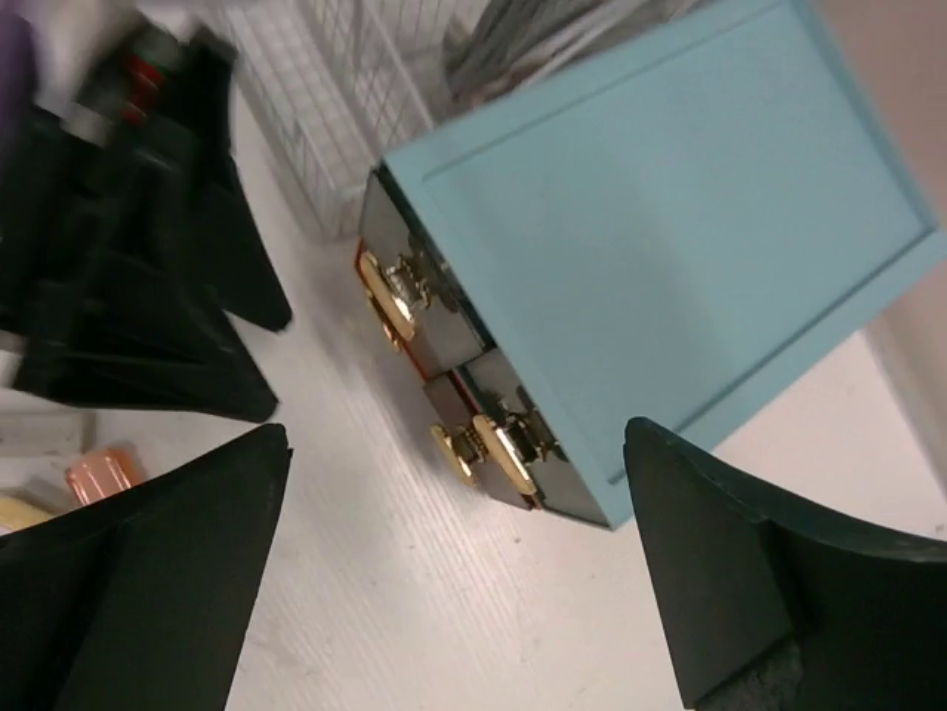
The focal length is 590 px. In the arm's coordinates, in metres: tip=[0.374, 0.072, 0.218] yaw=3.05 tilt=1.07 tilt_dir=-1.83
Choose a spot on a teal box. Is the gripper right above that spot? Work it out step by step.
Teal box: pixel (666, 222)
Where the gripper would land: (365, 450)
Error right in the picture ~ 0.104 m
Error up in the picture ~ 0.090 m
Picture right, in the arm's axes = (cos(yaw), sin(yaw)) = (cos(3.05), sin(3.05)) = (-0.996, 0.091)
Picture up, in the arm's axes = (-sin(yaw), cos(yaw)) = (-0.091, -0.996)
Move = error right * picture right + error up * picture up = 0.104 * (-0.996, 0.091) + 0.090 * (-0.091, -0.996) = (-0.112, -0.080) m
New position = tip + move = (0.374, 0.072) + (-0.112, -0.080) = (0.262, -0.008) m
Distance to move = sqrt((-0.112)**2 + (-0.080)**2) = 0.138 m
Lined up (within 0.02 m)? 0.138 >= 0.02, so no
